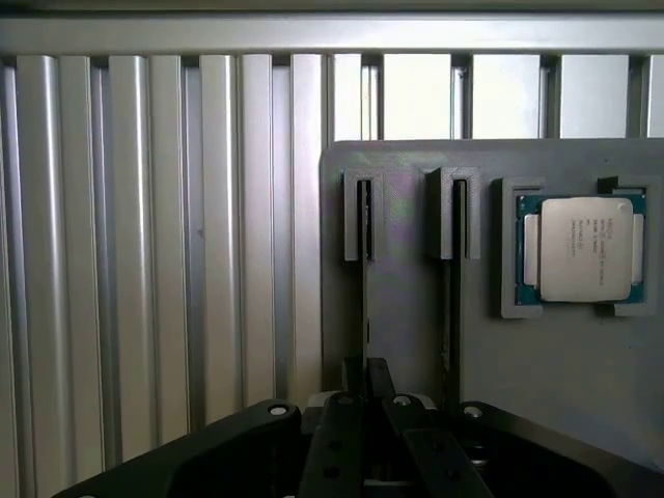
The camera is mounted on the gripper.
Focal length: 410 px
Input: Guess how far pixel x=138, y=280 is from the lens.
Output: 18.4 cm
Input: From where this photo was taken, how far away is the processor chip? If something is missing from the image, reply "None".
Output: 16.3 cm
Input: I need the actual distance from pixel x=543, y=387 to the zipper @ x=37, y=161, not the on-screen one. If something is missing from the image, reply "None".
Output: None
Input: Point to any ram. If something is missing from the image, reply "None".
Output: x=365, y=281
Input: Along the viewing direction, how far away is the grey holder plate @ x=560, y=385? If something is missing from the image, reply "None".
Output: 17.9 cm
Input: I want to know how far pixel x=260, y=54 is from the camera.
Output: 18.0 cm
